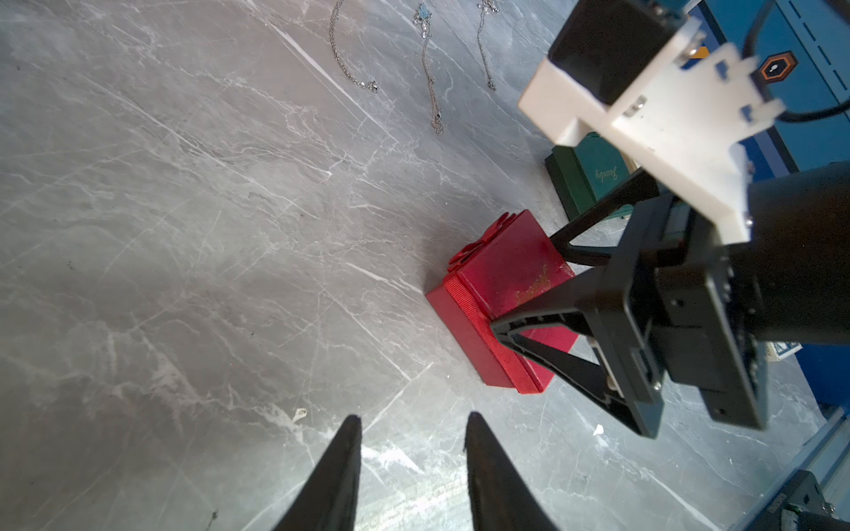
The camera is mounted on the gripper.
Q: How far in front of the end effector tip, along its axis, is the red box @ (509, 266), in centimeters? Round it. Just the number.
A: 11
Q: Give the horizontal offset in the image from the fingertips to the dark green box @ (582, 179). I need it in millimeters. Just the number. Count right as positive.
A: +169
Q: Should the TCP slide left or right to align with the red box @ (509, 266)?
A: right
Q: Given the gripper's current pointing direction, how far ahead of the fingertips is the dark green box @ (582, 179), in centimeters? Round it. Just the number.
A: 24
